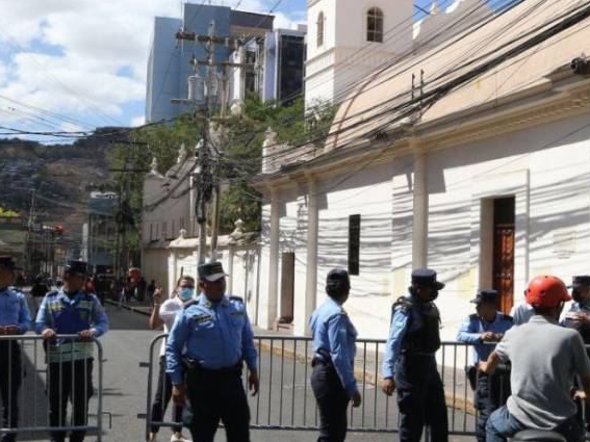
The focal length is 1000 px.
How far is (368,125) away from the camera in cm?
2415

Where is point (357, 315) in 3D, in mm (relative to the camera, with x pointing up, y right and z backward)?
(-2215, 1463, -23423)

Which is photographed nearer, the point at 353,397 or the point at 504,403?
the point at 353,397

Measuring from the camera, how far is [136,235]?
68827 millimetres

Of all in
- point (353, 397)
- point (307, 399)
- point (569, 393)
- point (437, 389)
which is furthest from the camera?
point (307, 399)

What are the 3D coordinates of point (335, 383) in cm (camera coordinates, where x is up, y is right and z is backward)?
(-117, 29, -723)

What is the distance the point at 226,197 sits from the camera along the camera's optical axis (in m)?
47.8

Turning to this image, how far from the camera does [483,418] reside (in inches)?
348

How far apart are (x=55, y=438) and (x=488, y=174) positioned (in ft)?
32.7

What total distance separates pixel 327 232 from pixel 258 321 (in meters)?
6.41

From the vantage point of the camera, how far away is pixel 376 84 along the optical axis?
26460 mm

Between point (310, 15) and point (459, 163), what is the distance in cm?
4427

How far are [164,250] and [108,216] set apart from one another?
30.0 metres

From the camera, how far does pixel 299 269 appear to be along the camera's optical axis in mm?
27841

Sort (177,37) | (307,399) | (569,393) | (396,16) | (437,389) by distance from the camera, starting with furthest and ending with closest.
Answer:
(396,16)
(177,37)
(307,399)
(437,389)
(569,393)

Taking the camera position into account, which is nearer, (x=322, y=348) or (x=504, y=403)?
(x=322, y=348)

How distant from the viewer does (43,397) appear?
12.8 meters

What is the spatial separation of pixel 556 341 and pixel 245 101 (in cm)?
5835

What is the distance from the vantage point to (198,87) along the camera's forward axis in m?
49.3

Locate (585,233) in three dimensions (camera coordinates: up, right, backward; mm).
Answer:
(-180, 4106, -13907)

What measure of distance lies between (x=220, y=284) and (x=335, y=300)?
34.0 inches

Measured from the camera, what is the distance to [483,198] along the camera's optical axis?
17.2m

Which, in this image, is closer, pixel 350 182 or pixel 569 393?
pixel 569 393
